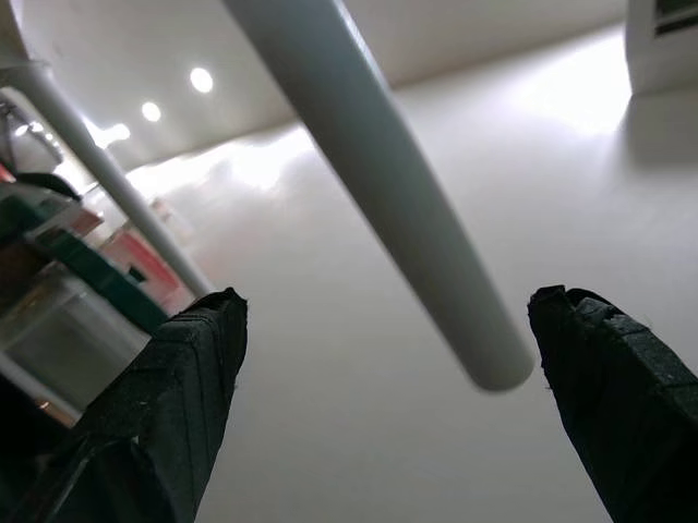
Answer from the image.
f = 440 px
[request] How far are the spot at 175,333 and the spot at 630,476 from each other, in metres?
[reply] approximately 0.081m
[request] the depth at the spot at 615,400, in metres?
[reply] approximately 0.073m
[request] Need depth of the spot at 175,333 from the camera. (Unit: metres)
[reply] approximately 0.079m
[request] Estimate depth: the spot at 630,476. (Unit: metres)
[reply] approximately 0.070m
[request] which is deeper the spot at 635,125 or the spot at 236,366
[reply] the spot at 635,125
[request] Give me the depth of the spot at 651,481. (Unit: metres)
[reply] approximately 0.067m
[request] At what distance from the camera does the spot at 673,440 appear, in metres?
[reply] approximately 0.062m
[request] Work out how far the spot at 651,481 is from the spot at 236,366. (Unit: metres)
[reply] approximately 0.078m
